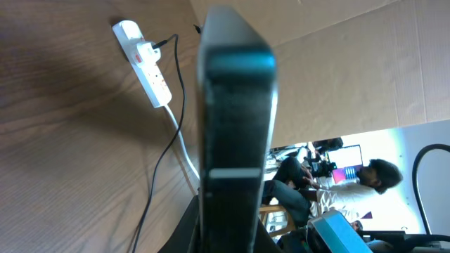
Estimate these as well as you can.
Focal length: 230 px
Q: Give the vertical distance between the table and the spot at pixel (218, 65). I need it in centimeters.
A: 37.7
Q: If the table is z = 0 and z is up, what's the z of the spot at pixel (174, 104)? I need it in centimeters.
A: 0.0
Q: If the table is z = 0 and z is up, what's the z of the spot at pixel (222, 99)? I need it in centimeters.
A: 37.6
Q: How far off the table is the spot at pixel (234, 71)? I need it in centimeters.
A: 37.9
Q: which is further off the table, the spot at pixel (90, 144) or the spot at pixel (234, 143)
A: spot at pixel (234, 143)
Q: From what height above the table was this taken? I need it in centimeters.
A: 39.6
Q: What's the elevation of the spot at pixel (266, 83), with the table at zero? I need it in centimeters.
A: 38.4
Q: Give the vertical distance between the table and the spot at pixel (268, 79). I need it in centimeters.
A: 38.5
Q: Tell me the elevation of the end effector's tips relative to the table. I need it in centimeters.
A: 34.7
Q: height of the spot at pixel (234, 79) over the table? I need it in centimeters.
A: 37.9
